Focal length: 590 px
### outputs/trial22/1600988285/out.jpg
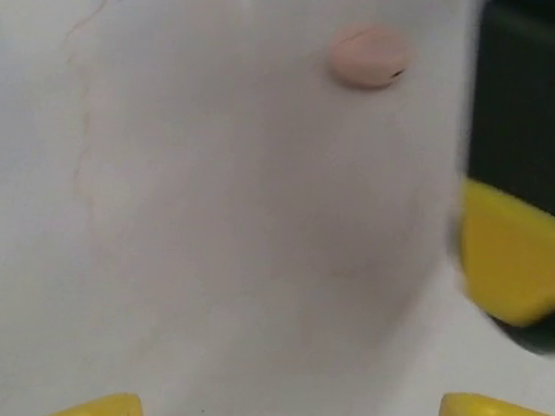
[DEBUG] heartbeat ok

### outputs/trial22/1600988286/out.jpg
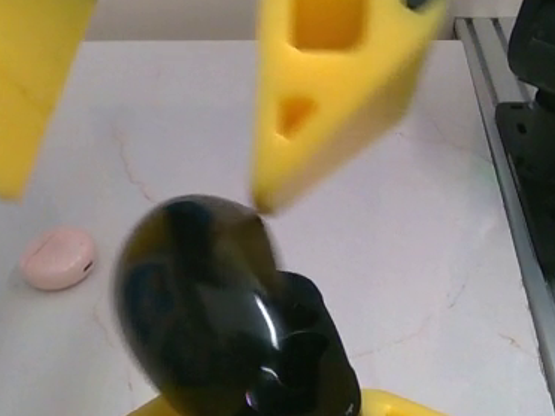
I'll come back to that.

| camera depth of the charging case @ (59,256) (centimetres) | 38.2 |
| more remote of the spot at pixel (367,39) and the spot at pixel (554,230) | spot at pixel (554,230) |
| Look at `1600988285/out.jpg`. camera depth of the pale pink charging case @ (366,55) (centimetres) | 34.0 |
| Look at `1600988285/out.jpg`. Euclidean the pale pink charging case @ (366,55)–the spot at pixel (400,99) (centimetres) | 3.2 |
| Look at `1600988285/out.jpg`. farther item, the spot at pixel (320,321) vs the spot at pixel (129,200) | spot at pixel (129,200) |
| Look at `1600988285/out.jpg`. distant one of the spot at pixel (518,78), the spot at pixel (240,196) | spot at pixel (240,196) |
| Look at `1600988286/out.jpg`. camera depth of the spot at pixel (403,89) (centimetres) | 9.3 |
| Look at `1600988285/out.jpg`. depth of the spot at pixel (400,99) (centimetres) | 34.5 |
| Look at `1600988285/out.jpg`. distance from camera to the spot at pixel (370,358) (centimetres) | 23.1 |
